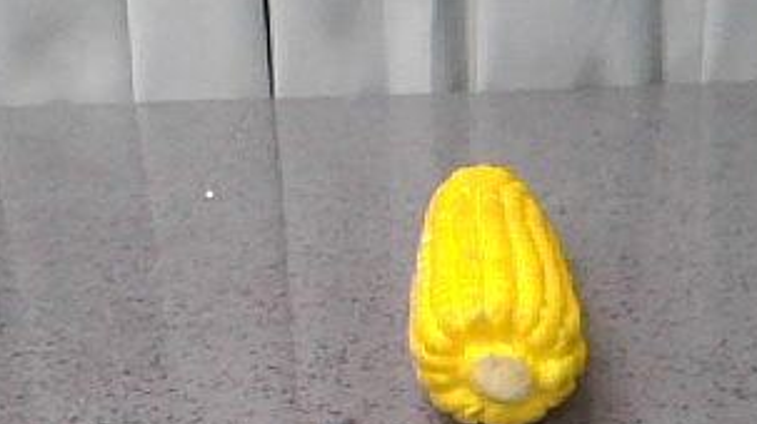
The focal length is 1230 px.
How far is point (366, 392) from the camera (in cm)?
39.2
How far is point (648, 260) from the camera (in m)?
0.487
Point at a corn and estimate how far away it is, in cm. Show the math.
Location: (495, 303)
Edges: (410, 296), (578, 296)
Size in the image = 578 - 410 = 168 px
Real size ≈ 5.0 cm
Depth = focal length * real size / size in the image = 1230 * 5.0 / 168 = 36.6 cm
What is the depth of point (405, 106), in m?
0.751
